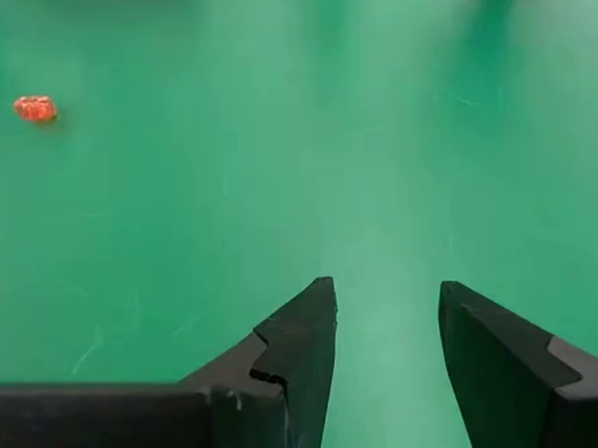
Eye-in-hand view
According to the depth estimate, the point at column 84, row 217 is 292mm from the camera.
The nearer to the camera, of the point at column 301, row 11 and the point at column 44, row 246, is the point at column 44, row 246.
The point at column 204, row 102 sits 343mm from the camera.
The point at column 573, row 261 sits 285mm from the camera.
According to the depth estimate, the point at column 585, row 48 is 404mm from the camera.
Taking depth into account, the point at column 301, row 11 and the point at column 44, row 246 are 290mm apart.
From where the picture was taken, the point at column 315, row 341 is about 79mm away.
